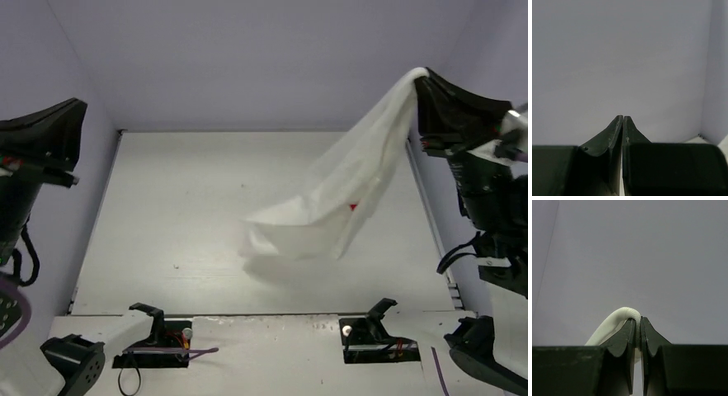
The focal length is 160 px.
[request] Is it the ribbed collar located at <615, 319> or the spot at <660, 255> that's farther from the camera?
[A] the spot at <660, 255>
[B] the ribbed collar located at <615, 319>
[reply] [A] the spot at <660, 255>
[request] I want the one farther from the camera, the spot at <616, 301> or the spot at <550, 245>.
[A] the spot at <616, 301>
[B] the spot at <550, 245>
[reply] [B] the spot at <550, 245>
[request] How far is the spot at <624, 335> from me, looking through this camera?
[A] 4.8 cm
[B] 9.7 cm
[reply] [B] 9.7 cm
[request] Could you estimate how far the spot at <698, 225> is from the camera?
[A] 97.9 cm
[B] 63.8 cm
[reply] [B] 63.8 cm
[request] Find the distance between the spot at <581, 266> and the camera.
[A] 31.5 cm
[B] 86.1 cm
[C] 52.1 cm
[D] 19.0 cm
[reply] [B] 86.1 cm
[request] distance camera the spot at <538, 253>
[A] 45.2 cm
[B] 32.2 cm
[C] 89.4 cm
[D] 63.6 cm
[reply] [C] 89.4 cm
